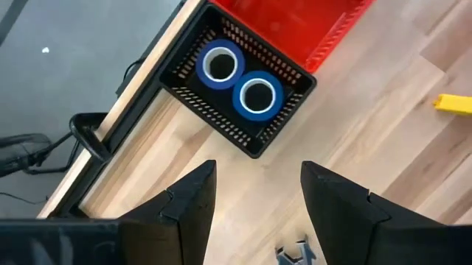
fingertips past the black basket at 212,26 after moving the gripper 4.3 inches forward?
No.

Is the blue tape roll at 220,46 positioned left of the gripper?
Yes.

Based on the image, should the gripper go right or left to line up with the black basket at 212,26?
Left.

